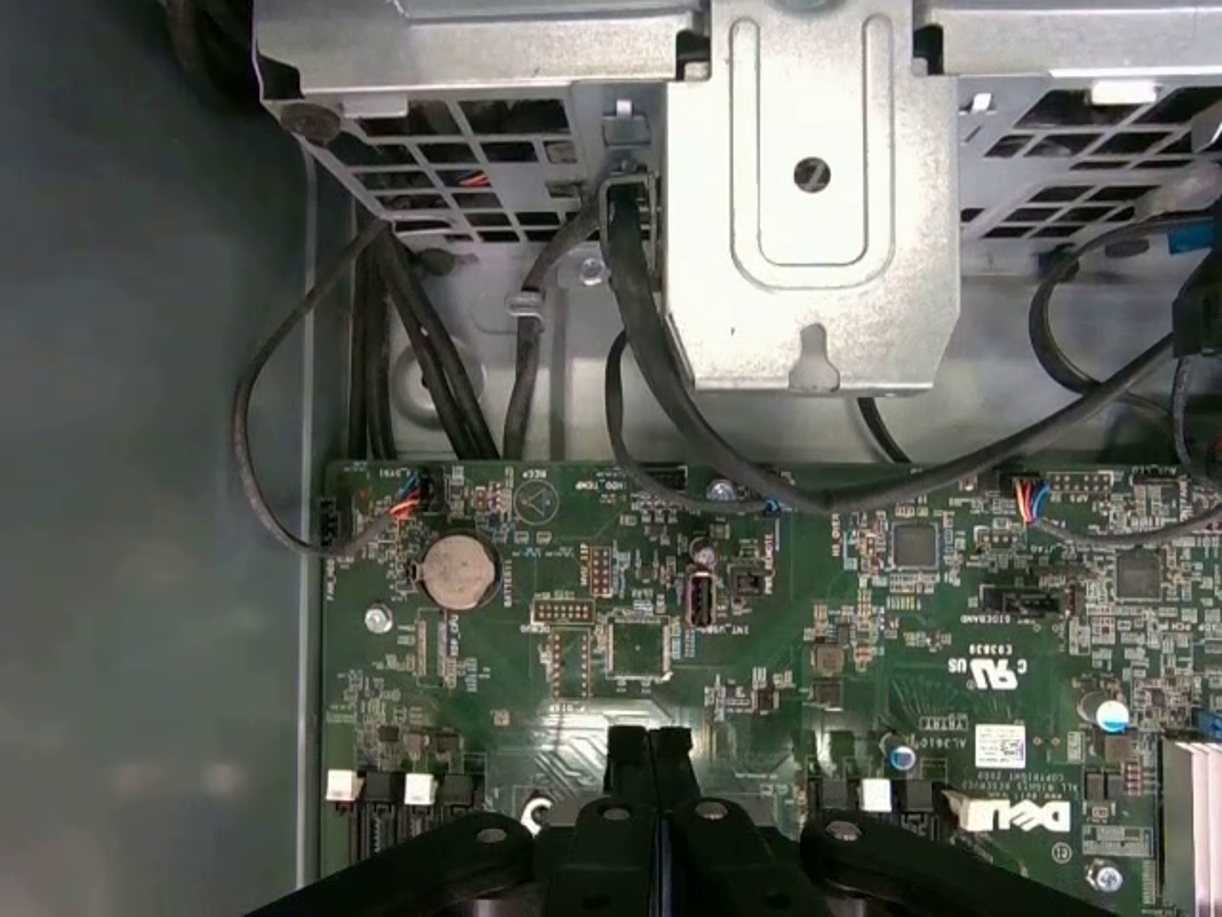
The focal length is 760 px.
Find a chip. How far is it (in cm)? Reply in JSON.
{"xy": [1138, 568], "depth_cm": 19.8}
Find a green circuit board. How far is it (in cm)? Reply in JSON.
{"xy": [923, 640], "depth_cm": 20.1}
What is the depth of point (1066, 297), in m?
0.216
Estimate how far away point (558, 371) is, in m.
0.224
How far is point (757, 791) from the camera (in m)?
0.203
